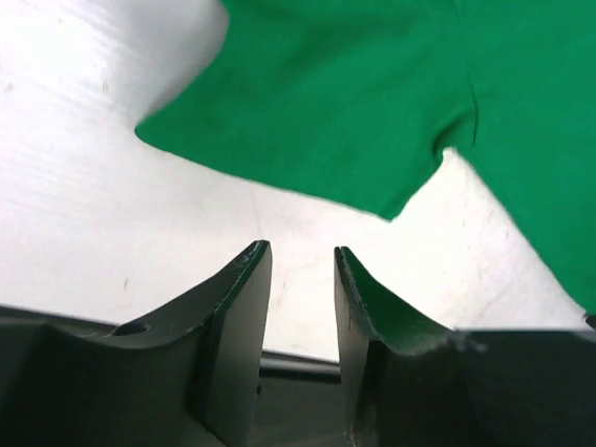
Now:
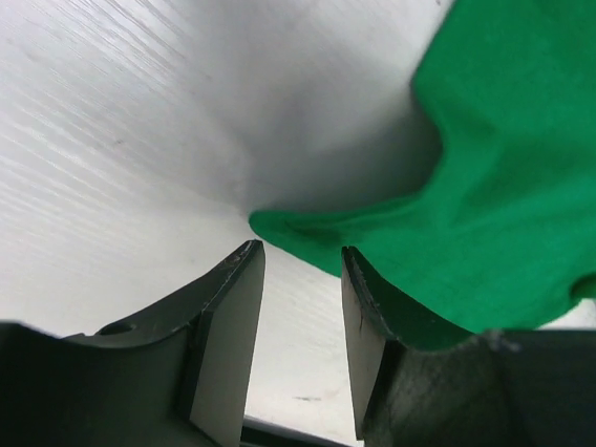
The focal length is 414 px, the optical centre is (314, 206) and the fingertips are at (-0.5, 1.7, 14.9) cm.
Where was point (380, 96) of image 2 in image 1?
[194, 7]
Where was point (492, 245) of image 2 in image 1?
[342, 118]
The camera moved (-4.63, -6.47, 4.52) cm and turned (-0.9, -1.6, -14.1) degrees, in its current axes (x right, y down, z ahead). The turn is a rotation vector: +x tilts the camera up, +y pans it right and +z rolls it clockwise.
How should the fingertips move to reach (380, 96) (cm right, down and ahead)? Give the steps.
In image 1: (194, 7)
Lens distortion: small
Without the rotation = (194, 7) rotated by (0.9, 1.6, 14.1) degrees = (258, -22)
Parallax in x = 258 - 380 = -122 px
Pixels from centre = 258 - 314 = -56 px
Depth = (focal length * move right - pixels from centre * move ahead) / parallax = (414 * (-4.63) - (-56) * 4.52) / (-122) = (-1916.82 - (-253.12)) / (-122) = -1663.7 / (-122) = 13.6 cm
Right of the camera = (x - centre x) * depth / focal length = (380 - 314) * 13.6 / 414 = 2.2 cm
Down from the camera = (y - centre y) * depth / focal length = (96 - 206) * 13.6 / 414 = -3.6 cm
From the fingertips = (right, down, depth) - fingertips = (2.2, -3.6, 13.6) - (-0.5, 1.7, 14.9) = (2.7, -5.3, -1.3) cm
Would closing now pinch that exact spot? no
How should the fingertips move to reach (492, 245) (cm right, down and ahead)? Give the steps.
In image 1: (342, 118)
Lens distortion: small
Without the rotation = (342, 118) rotated by (0.9, 1.6, 14.1) degrees = (375, 122)
Parallax in y = 122 - 245 = -123 px
Pixels from centre = 122 - 206 = -84 px
Depth = (focal length * move down - pixels from centre * move ahead) / parallax = (414 * (-6.47) - (-84) * 4.52) / (-123) = (-2678.58 - (-379.68)) / (-123) = -2298.9 / (-123) = 18.7 cm
Right of the camera = (x - centre x) * depth / focal length = (492 - 314) * 18.7 / 414 = 8.0 cm
Down from the camera = (y - centre y) * depth / focal length = (245 - 206) * 18.7 / 414 = 1.8 cm
From the fingertips = (right, down, depth) - fingertips = (8.0, 1.8, 18.7) - (-0.5, 1.7, 14.9) = (8.5, 0.1, 3.8) cm
Would closing now pinch that exact spot? no
